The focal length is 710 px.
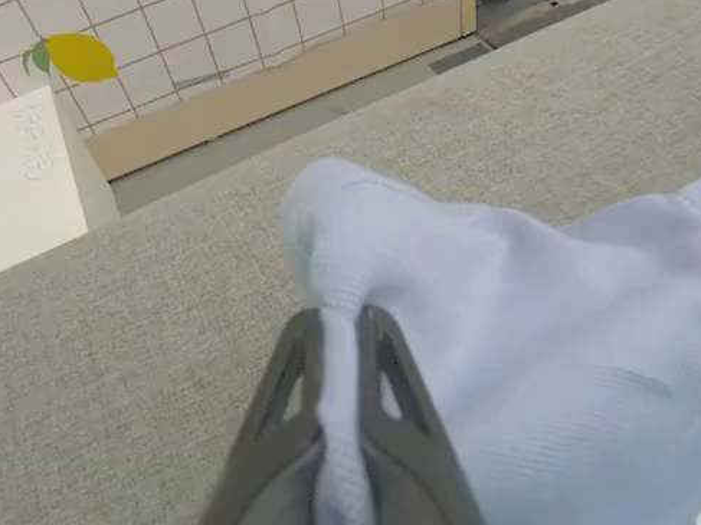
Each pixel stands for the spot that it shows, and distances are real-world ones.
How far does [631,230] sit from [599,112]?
82 millimetres

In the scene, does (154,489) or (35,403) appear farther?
(35,403)

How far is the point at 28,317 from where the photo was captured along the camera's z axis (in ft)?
0.750

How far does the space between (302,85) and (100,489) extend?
27.31 inches

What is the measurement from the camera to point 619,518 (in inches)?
5.94

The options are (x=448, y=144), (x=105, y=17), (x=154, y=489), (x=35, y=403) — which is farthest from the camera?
(x=105, y=17)

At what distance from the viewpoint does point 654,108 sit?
0.241 meters

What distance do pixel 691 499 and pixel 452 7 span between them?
76.3cm

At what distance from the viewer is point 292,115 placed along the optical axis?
0.829 m

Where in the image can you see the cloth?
(490,291)

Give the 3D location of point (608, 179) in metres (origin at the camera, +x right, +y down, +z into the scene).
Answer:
(0.079, -0.026, 0.221)

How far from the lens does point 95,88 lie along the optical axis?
70.7 cm

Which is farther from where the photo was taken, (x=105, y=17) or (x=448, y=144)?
(x=105, y=17)

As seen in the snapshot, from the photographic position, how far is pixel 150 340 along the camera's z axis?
0.211m

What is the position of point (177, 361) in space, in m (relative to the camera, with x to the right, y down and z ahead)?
(-0.051, 0.029, 0.203)

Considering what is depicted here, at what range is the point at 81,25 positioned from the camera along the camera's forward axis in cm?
65.7

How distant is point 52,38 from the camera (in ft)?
2.140

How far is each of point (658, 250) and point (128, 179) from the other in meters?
0.724
